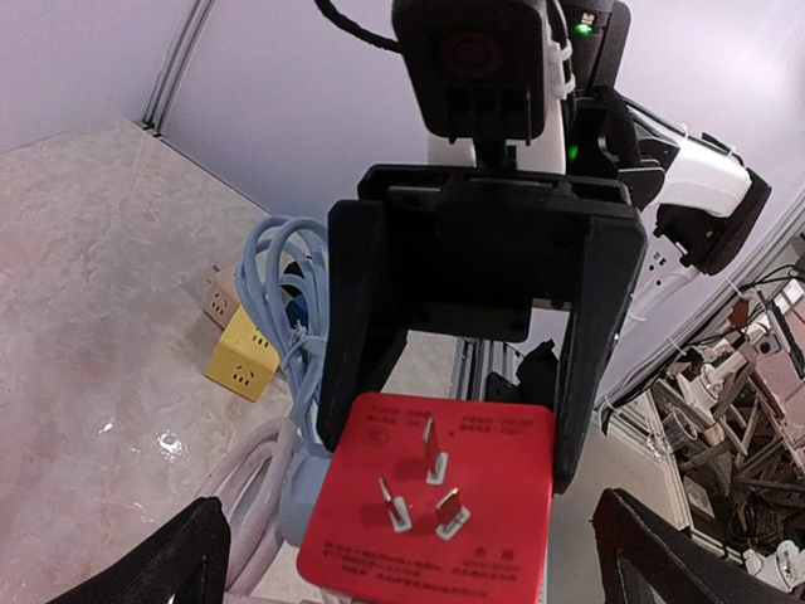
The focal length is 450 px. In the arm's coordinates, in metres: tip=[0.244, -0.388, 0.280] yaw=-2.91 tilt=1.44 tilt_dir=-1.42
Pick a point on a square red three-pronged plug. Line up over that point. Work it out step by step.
Square red three-pronged plug: at (427, 511)
Spot straight below the gripper: (409, 522)
Error right in the image ≈ 0.003 m
Error up in the image ≈ 0.002 m
Image right, in the arm's axes = (cos(yaw), sin(yaw)) = (cos(-2.91), sin(-2.91)) = (-0.973, -0.230)
Image up, in the arm's axes = (-sin(yaw), cos(yaw)) = (0.230, -0.973)
Move = error right × image right + error up × image up = 0.003 × (-0.973, -0.230) + 0.002 × (0.230, -0.973) = (-0.002, -0.003) m
Goal = tip + move = (0.244, -0.388) + (-0.002, -0.003) = (0.242, -0.391) m
Distance to move = √((-0.002)² + (-0.003)²) = 0.004 m
Lined up to begin with (within 0.02 m)? 0.004 < 0.02, so yes
